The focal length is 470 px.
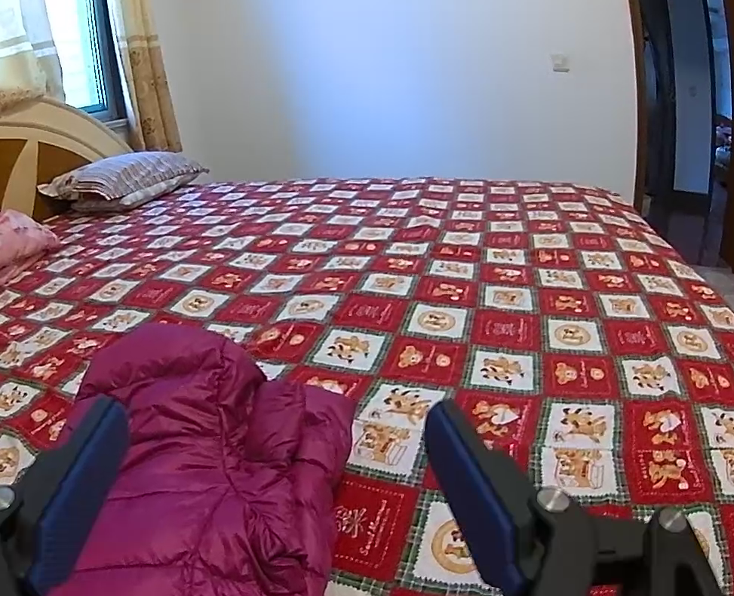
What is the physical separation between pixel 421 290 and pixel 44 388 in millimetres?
562

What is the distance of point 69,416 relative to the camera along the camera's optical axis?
0.405m

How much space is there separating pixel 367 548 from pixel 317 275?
1.804 ft

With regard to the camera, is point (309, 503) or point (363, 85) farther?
point (363, 85)

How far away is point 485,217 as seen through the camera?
1.102 m

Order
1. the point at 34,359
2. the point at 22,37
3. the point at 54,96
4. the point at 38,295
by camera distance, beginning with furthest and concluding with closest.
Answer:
the point at 54,96, the point at 22,37, the point at 38,295, the point at 34,359

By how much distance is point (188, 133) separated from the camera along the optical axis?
239.3 cm

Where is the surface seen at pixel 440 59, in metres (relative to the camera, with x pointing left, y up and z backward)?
(-0.420, 1.188, -2.117)

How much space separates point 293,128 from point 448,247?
1780 millimetres

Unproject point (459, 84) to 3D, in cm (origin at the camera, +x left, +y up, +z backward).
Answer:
(-51.4, 106.5, -215.7)

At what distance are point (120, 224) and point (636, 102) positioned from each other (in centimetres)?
246.4

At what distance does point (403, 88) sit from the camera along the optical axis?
7.256 feet

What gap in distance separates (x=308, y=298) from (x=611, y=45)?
7.334 ft

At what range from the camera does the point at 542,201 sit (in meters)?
1.213

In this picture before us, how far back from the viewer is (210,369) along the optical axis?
366 mm

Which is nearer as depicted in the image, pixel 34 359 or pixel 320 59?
pixel 34 359

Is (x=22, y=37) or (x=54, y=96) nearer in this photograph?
(x=22, y=37)

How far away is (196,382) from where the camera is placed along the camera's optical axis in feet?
1.160

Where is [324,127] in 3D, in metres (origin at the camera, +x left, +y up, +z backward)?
(0.204, 0.914, -2.370)

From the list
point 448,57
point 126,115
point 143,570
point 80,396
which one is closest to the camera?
point 143,570

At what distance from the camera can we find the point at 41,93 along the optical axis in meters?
1.277

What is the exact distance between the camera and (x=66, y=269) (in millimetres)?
888

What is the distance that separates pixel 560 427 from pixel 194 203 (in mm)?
1337
